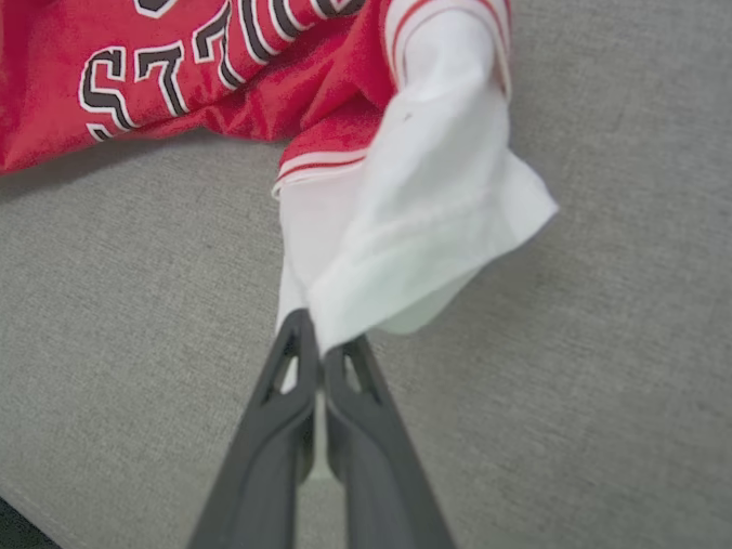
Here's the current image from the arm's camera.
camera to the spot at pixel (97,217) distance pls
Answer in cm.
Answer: Looks like 25.7 cm.
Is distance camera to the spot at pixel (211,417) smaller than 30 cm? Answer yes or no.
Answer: Yes
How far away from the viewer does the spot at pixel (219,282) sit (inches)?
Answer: It's roughly 9.2 in from the lens.
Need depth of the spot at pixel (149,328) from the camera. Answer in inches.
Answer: I'd estimate 9.3 in.
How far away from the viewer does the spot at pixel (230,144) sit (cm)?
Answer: Looks like 25.1 cm.
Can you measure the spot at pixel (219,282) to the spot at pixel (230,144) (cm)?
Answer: Looks like 6.8 cm.
